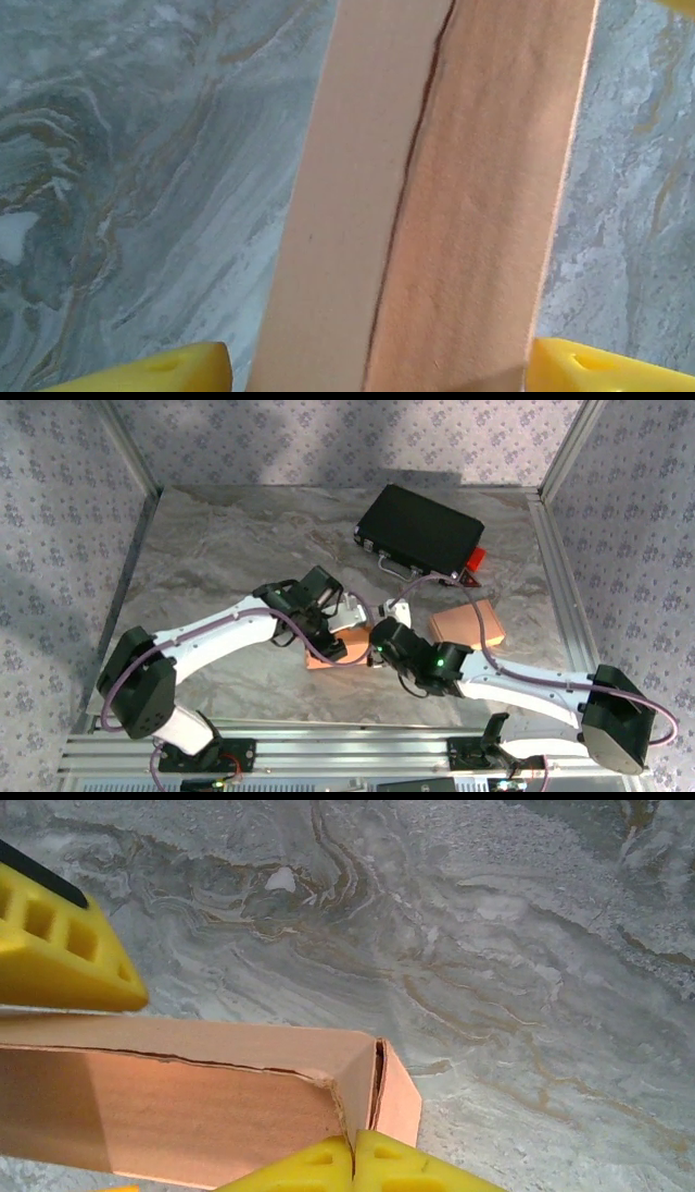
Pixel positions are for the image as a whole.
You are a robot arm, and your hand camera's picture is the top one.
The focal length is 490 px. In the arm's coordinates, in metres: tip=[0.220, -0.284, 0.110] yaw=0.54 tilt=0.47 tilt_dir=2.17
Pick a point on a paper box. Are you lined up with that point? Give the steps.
Paper box: pixel (438, 196)
Spot straight below the gripper: (375, 369)
Gap right in the image ≈ 0.010 m
Gap up in the image ≈ 0.032 m
Image right, in the arm's axes = (cos(yaw), sin(yaw)) = (cos(0.54), sin(0.54)) = (0.858, 0.514)
Image up, in the arm's axes = (-sin(yaw), cos(yaw)) = (-0.514, 0.858)
Move = gap right × image right + gap up × image up = 0.010 × (0.858, 0.514) + 0.032 × (-0.514, 0.858) = (-0.008, 0.033) m
Goal = tip + move = (0.220, -0.284) + (-0.008, 0.033) = (0.212, -0.251) m
Distance to move = √((-0.008)² + 0.033²) = 0.034 m
Lined up (within 0.02 m)? 0.034 ≥ 0.02, so no
